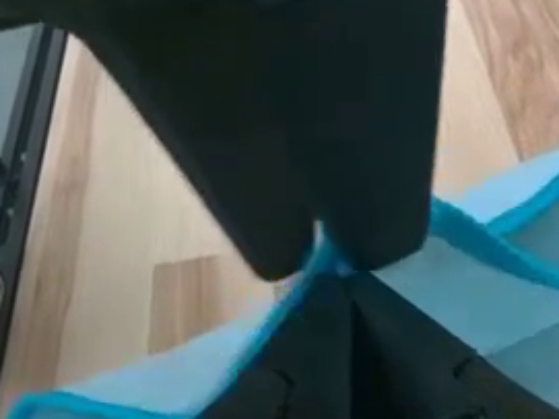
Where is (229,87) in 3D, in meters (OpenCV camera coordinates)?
(-0.008, -0.019, 0.105)

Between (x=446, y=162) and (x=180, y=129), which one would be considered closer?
(x=180, y=129)

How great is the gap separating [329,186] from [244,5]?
0.081 ft

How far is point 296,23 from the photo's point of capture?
75 millimetres

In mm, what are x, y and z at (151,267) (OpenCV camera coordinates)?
(-46, 20, 240)

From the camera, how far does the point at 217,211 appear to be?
109 mm

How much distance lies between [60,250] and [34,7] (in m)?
0.157

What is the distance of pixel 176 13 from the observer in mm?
95

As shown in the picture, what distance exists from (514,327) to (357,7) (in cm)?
13.6

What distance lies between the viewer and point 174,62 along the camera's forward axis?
101mm

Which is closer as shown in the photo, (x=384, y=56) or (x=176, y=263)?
(x=384, y=56)

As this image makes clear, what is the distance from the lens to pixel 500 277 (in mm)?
184

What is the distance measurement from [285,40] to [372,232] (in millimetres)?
28

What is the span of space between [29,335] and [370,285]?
17.4 cm

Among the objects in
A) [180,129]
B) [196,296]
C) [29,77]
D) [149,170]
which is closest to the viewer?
[180,129]

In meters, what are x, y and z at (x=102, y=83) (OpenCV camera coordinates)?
(-0.081, -0.058, 0.303)

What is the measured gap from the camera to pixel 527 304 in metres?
0.187

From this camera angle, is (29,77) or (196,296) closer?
(196,296)

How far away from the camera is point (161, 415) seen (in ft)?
0.651

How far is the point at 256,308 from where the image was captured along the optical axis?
0.721 ft

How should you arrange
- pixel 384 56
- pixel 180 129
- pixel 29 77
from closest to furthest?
pixel 384 56 < pixel 180 129 < pixel 29 77

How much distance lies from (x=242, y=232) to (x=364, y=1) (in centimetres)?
4.5

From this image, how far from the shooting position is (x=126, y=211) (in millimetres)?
257
